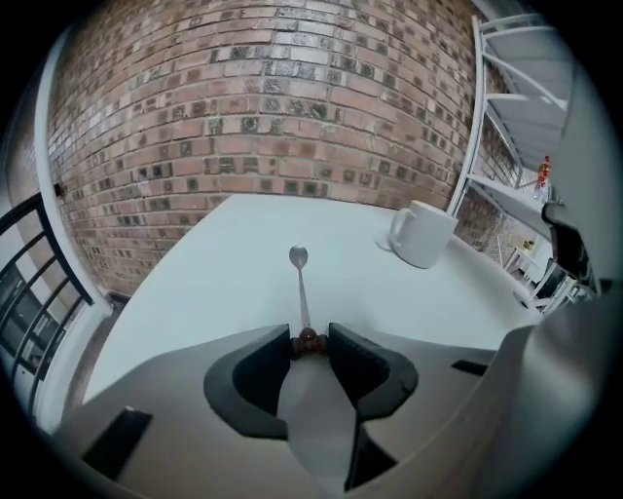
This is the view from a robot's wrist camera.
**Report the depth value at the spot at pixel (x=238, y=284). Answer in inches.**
About 5.9 inches.

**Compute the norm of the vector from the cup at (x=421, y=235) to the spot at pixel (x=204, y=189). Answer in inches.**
Around 23.1 inches, point to point.

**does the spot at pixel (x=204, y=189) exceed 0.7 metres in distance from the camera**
no

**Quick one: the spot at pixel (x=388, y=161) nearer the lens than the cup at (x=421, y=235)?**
no

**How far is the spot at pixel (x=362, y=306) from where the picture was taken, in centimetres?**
Depth: 14.6 centimetres.

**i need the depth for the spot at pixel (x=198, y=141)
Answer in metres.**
The spot at pixel (x=198, y=141) sits about 0.322 metres away.

